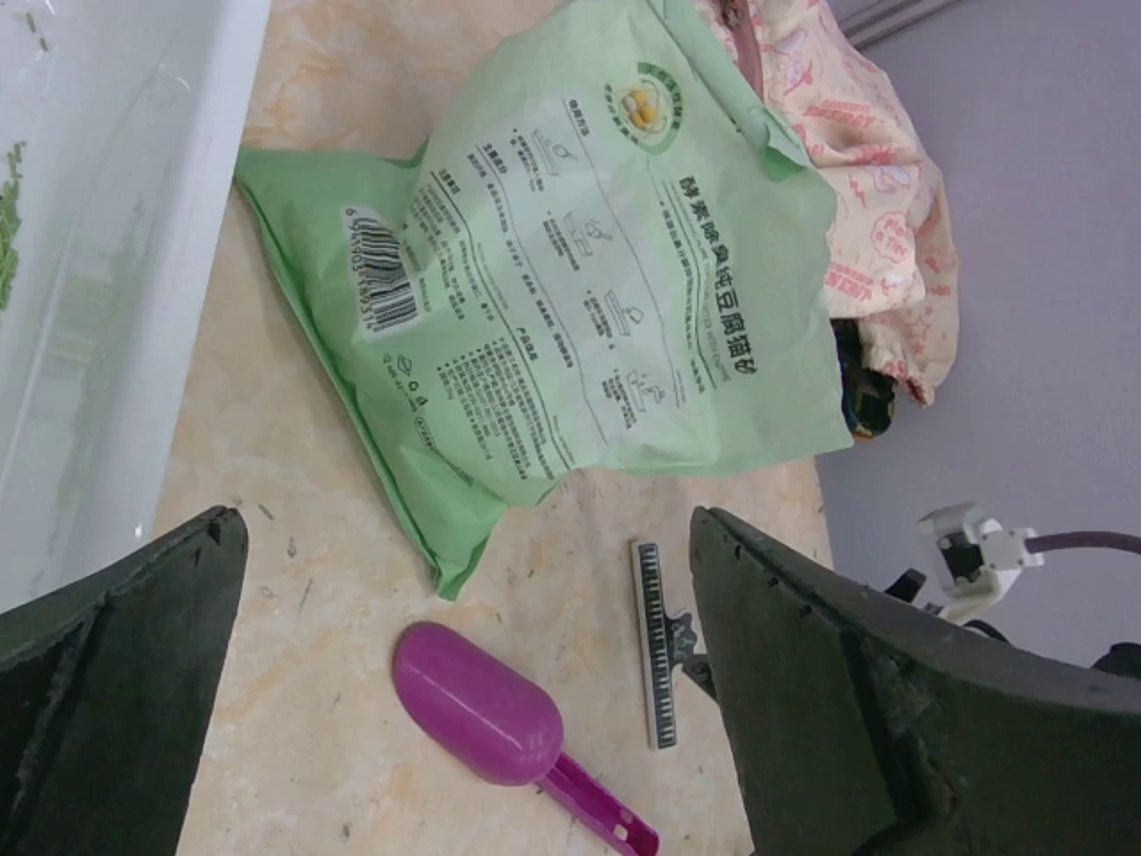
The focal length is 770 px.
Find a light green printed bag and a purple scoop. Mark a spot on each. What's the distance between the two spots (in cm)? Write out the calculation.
Light green printed bag: at (549, 280), depth ≈ 39.0 cm
Purple scoop: at (476, 705), depth ≈ 41.6 cm
Difference in the image plane ≈ 22.7 cm
Depth difference = 41.6 − 39.0 = 2.6 cm
Distance = √(difference in the image plane² + depth difference²) = √(22.7² + 2.6²) = 22.8 cm
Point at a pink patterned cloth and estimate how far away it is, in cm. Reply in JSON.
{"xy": [890, 277], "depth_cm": 59.6}
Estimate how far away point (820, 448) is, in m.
0.41
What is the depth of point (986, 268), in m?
0.73
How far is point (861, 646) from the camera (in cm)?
8.4
